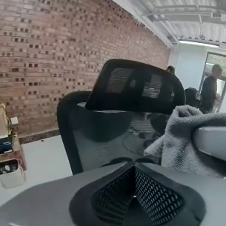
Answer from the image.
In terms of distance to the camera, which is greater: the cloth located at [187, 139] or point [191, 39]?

Point [191, 39]

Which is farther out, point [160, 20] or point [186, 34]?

Point [186, 34]

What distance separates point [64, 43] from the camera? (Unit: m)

Roughly 1.38 m

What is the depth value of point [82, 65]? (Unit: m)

Roughly 1.70 m

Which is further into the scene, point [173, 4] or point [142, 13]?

Point [142, 13]

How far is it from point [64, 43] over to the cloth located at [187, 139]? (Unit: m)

Roughly 1.80 m

